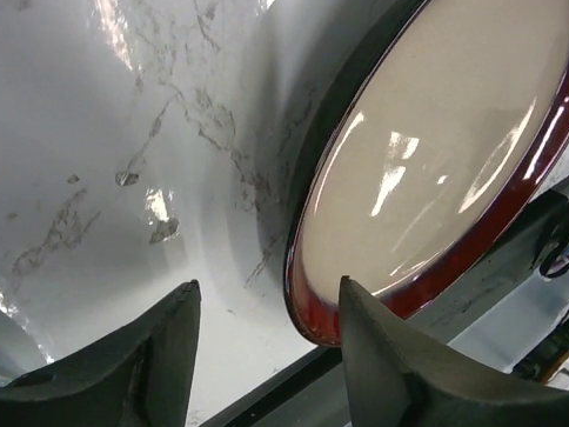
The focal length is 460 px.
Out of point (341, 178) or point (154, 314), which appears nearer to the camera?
point (154, 314)

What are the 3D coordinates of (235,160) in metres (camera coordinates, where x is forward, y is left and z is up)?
(0.146, 0.015, 0.017)

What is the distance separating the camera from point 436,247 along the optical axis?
0.897ft

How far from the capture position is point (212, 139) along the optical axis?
0.135 meters

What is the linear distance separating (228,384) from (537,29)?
21.9 centimetres

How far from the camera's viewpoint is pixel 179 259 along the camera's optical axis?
0.155m

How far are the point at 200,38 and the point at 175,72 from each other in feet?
0.034

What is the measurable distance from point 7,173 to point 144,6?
1.93 inches

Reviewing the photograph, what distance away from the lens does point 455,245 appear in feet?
0.924

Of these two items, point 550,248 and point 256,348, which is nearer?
point 256,348

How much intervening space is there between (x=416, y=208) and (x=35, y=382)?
0.659 ft

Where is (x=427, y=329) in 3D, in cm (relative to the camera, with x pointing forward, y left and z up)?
(37.9, -11.8, -9.6)

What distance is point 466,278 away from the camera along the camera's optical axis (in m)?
0.371

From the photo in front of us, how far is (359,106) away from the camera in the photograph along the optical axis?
0.164m

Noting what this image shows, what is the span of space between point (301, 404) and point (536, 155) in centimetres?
21.0

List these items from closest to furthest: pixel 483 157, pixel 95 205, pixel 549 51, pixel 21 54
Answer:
1. pixel 21 54
2. pixel 95 205
3. pixel 549 51
4. pixel 483 157

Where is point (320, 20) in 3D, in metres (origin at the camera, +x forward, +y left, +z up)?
(0.136, -0.010, 0.056)

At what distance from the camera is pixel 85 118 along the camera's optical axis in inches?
4.26

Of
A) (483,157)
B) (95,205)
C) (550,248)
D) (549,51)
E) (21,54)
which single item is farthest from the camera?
(550,248)

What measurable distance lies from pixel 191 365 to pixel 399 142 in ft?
0.399

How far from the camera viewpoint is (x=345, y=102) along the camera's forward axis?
163 millimetres

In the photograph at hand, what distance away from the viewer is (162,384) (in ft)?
0.314

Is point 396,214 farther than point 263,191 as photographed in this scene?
Yes
